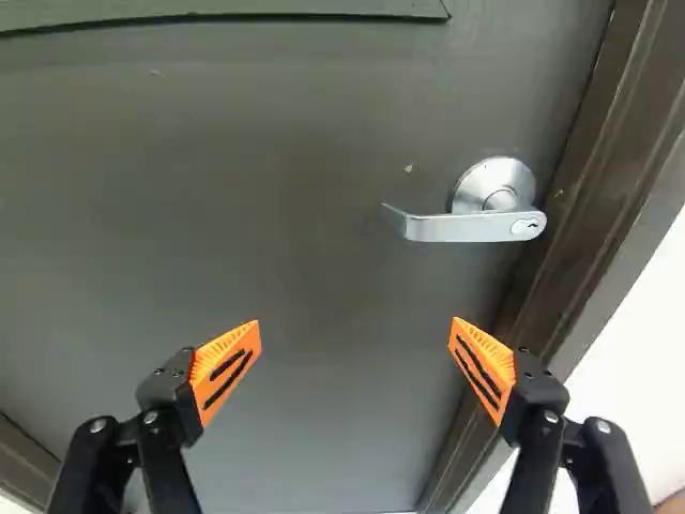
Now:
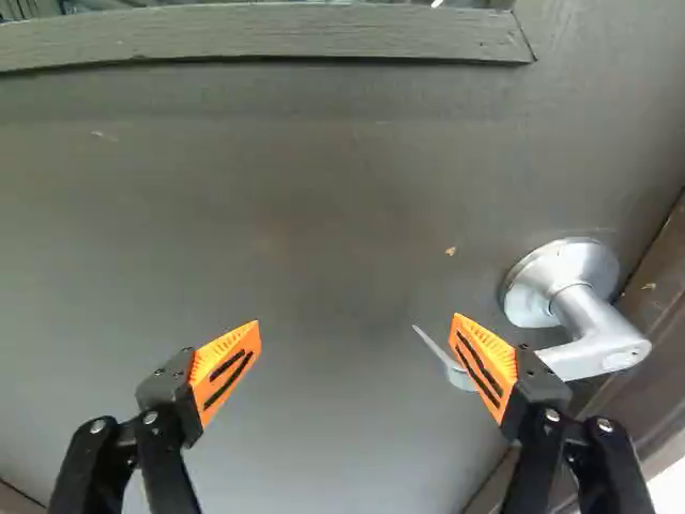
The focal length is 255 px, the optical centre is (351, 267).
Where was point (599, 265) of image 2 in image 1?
[520, 176]
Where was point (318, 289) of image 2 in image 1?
[309, 203]
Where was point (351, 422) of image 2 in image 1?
[340, 337]
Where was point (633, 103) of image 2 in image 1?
[525, 47]
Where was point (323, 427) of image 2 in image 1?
[316, 344]
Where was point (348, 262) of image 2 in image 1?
[332, 179]
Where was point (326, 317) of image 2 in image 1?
[317, 230]
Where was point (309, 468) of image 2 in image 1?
[305, 391]
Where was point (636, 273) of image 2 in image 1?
[552, 185]
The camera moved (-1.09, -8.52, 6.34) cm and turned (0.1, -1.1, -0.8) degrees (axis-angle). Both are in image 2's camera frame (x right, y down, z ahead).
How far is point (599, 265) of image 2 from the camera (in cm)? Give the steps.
Match in image 1: (520, 176)
Lens distortion: small
With the camera's turn undone = (520, 176) rotated by (-0.1, 1.1, 0.8) degrees = (528, 178)
Disparity in y = 178 - 265 = -87 px
Pixels from centre = 178 - 267 = -89 px
Depth = (focal length * move down - pixels from centre * move ahead) / disparity = (255 * (-8.52) - (-89) * 6.34) / (-87) = (-2172.6 - (-564.26)) / (-87) = -1608.34 / (-87) = 18.5 cm
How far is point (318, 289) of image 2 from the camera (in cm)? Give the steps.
Match in image 1: (309, 203)
Lens distortion: small
With the camera's turn undone = (309, 203) rotated by (-0.1, 1.1, 0.8) degrees = (315, 203)
Disparity in y = 203 - 289 = -86 px
Pixels from centre = 203 - 267 = -64 px
Depth = (focal length * move down - pixels from centre * move ahead) / disparity = (255 * (-8.52) - (-64) * 6.34) / (-86) = (-2172.6 - (-405.76)) / (-86) = -1766.84 / (-86) = 20.5 cm
